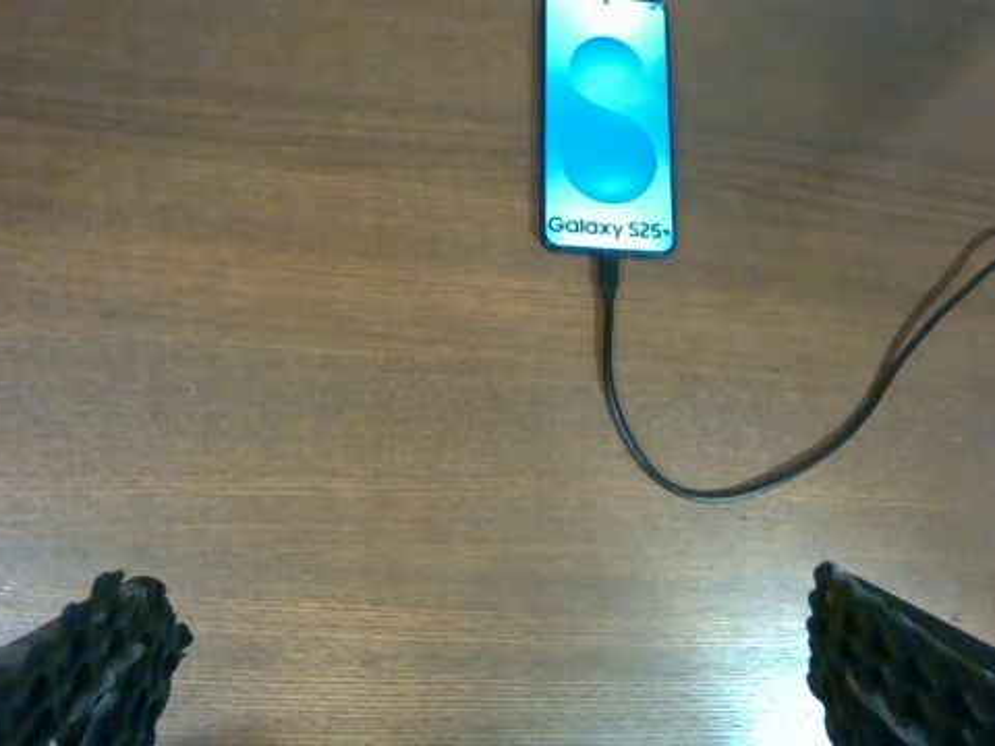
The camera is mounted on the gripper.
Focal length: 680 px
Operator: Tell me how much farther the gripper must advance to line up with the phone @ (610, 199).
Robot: 30.4 centimetres.
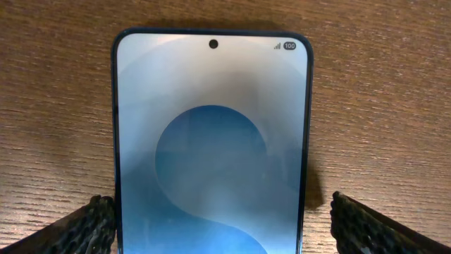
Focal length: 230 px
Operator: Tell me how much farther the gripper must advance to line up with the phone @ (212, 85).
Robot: 1.9 centimetres.
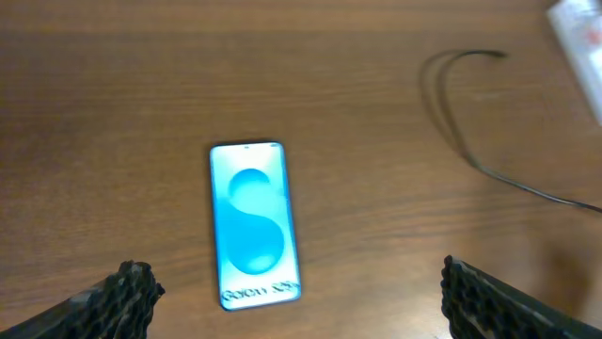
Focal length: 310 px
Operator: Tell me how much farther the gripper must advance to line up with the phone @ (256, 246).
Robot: 16.2 centimetres.
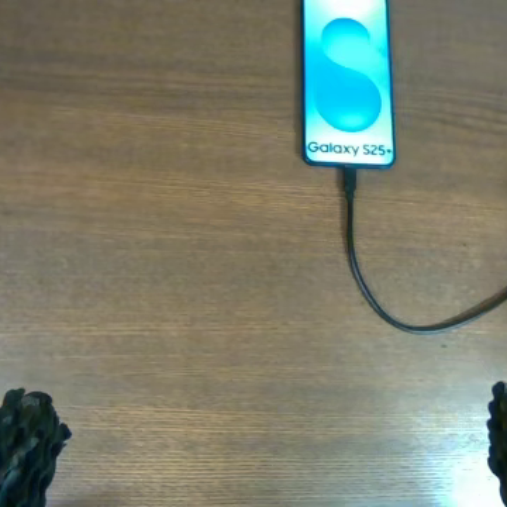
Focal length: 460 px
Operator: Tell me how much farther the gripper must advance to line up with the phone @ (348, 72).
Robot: 33.2 centimetres.
